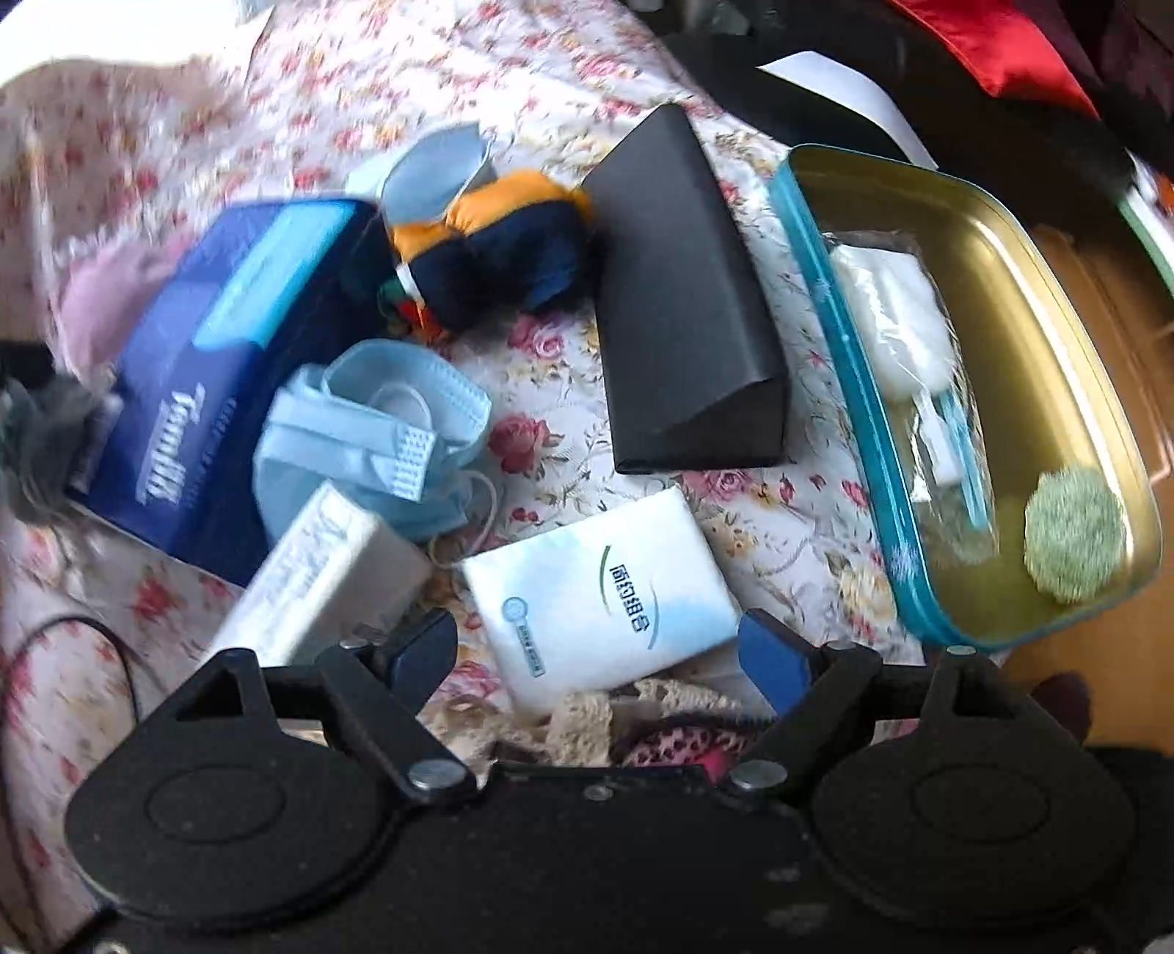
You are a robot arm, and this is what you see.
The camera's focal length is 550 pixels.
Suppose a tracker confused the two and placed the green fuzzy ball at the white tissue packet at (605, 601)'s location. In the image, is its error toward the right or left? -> Left.
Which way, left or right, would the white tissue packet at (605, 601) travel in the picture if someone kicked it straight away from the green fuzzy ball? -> Left.
